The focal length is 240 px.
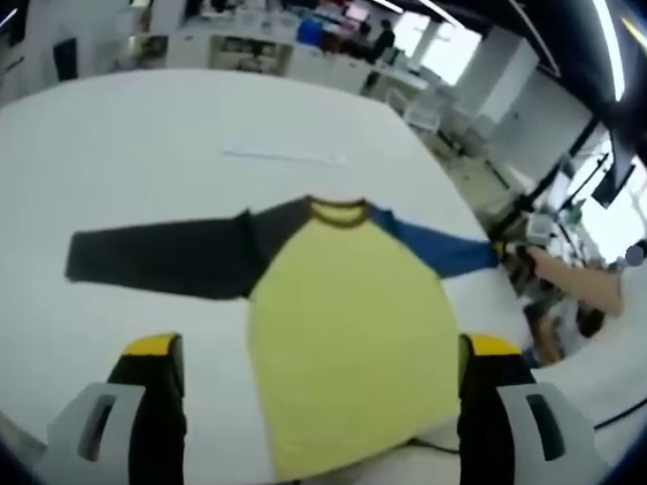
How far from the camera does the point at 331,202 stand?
18.42 inches

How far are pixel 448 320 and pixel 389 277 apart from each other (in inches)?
5.86

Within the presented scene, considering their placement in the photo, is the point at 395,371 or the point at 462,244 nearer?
the point at 395,371

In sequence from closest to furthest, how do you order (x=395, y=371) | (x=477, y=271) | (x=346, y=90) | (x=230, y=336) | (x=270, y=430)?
(x=270, y=430)
(x=230, y=336)
(x=395, y=371)
(x=477, y=271)
(x=346, y=90)

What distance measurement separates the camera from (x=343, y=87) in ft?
6.88

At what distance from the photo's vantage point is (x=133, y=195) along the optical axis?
322 mm

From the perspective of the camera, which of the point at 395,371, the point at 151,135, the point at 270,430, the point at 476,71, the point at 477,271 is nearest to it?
the point at 270,430

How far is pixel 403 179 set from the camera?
637 mm

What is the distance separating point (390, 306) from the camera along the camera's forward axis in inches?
14.84

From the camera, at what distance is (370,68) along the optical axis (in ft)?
6.42

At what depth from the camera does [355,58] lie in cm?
190.1

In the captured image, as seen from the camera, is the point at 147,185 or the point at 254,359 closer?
the point at 254,359

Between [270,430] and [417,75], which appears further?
[417,75]

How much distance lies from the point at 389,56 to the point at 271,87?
10.084ft

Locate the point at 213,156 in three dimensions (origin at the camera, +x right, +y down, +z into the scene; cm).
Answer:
(-22.5, -17.4, 44.1)

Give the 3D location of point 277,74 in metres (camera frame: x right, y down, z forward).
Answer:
(-0.514, -1.891, 2.242)

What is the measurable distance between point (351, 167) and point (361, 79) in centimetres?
209.4

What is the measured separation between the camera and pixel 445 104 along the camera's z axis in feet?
6.47

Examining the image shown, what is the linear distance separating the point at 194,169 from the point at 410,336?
0.48 m

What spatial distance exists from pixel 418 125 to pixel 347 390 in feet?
7.77

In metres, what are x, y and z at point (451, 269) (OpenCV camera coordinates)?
(0.281, 0.061, 0.485)

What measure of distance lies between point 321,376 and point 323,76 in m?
2.42

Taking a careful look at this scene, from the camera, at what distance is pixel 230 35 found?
1.46 meters
